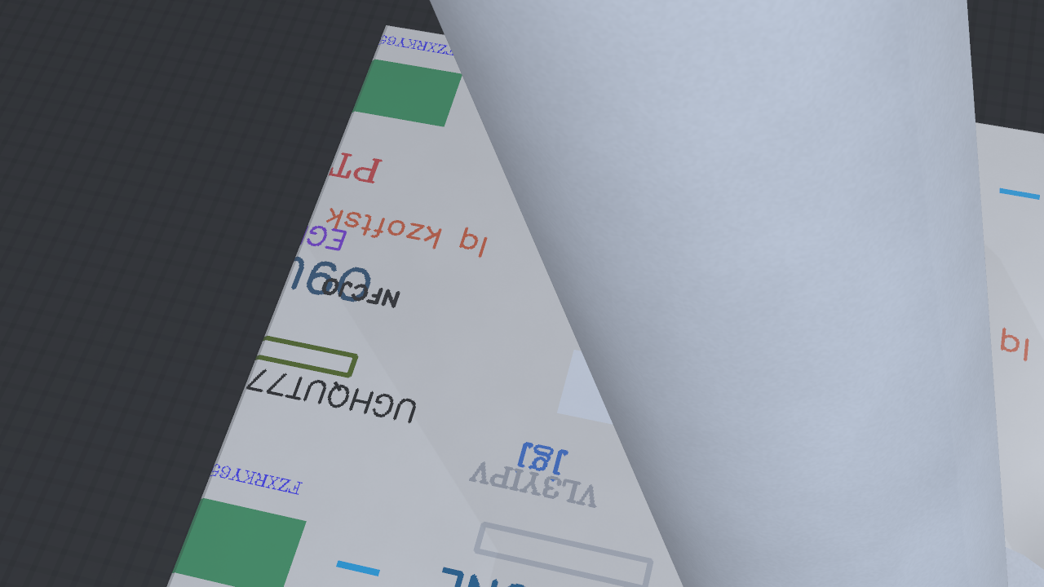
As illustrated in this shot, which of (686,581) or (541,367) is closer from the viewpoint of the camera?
(686,581)

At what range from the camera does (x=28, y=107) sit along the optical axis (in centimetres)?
190.9

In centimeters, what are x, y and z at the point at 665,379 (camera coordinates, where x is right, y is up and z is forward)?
(2.2, -1.3, 22.7)

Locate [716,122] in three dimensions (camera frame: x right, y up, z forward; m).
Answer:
(0.023, 0.021, 0.179)

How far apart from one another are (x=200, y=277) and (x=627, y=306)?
1598 millimetres

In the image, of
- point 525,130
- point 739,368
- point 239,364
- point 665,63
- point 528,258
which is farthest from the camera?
point 239,364

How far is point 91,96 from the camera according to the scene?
191.4 centimetres

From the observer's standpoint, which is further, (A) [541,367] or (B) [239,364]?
(B) [239,364]

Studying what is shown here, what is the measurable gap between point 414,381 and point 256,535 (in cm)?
10.4

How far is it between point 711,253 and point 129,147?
5.771ft

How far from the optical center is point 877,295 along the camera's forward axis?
0.693 ft

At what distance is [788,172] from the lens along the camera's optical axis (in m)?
0.186

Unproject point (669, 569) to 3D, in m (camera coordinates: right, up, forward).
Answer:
(0.065, -0.123, 0.660)

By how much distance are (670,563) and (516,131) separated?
0.491m

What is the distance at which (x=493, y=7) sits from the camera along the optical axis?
0.568ft

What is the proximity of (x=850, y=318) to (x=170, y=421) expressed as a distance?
1.524m

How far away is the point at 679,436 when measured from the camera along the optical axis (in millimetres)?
240

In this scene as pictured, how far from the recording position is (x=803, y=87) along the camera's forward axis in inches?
6.93

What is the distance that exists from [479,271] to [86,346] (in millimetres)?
1090

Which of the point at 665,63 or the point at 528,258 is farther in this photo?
the point at 528,258

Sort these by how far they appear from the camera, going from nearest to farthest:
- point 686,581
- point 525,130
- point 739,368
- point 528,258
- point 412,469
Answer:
point 525,130
point 739,368
point 686,581
point 412,469
point 528,258

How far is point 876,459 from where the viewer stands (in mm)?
240

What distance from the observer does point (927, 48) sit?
0.187 m
